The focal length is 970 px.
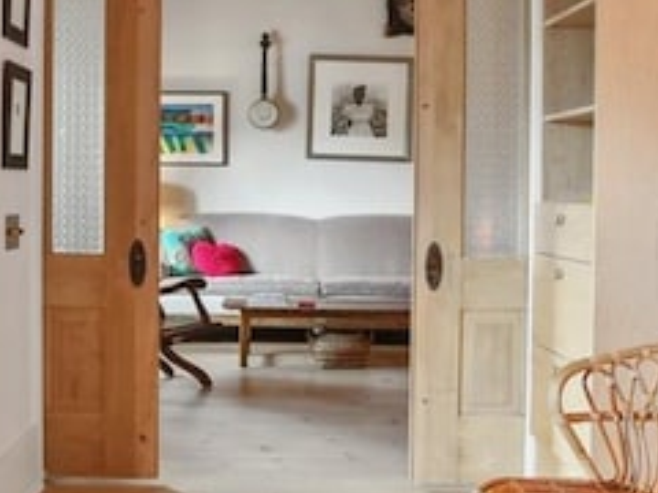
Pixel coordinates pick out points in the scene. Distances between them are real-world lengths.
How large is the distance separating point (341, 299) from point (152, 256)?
2775 mm

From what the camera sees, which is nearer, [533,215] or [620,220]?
[620,220]

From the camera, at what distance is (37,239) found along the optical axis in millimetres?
3659

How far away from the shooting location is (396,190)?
7493mm

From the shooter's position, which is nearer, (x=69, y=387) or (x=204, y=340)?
(x=69, y=387)

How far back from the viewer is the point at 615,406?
9.18 feet

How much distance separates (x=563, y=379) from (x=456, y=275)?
1145mm

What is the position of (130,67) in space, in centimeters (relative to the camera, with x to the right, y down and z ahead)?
(-79, -71, 375)

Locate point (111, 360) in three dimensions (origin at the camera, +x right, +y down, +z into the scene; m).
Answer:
(-0.88, 0.46, 3.81)

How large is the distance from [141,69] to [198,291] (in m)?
2.87

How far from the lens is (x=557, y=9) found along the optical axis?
145 inches

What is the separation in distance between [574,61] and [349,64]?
3801 millimetres

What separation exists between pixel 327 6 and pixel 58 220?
415cm

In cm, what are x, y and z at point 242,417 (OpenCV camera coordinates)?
(-45, 88, 496)

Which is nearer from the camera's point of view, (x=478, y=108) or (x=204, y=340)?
(x=478, y=108)

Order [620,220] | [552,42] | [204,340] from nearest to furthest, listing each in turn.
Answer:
[620,220]
[552,42]
[204,340]

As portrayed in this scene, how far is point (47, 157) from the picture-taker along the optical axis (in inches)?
147

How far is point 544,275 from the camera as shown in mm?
3720

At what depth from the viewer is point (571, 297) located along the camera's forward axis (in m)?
3.40

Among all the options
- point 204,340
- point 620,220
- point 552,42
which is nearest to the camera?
point 620,220

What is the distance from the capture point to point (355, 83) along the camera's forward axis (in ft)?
24.4

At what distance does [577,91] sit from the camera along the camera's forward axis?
12.3 feet

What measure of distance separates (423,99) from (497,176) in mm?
424
